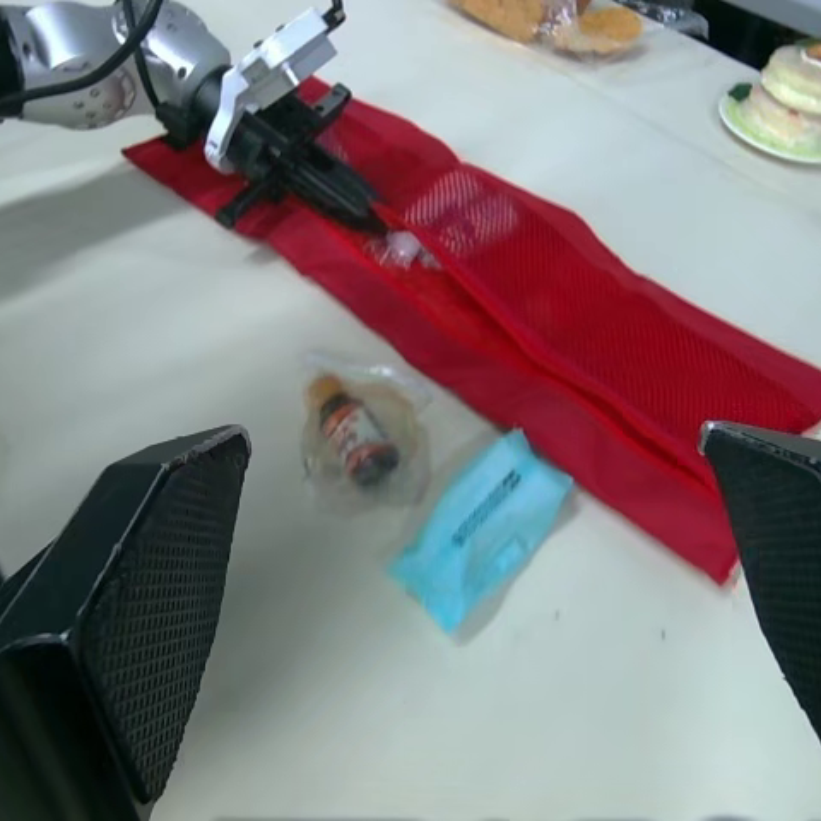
**Question:** With the gripper opened to 3 cm, will the light blue plastic packet @ (490,522) fit between the fingers? Reply YES or NO.
**Answer:** NO

**Question:** Quick one: the light blue plastic packet @ (490,522) or the red fabric @ (565,346), which is farther out from the camera?
**Answer:** red fabric

**Question:** How long is it, the light blue plastic packet @ (490,522)? Answer in cm.
**Answer:** 8.9

**Question:** How far apart are the light blue plastic packet @ (490,522) and the red fabric @ (565,346) in real space, point to point? Answer in cm.
**Answer:** 13.7

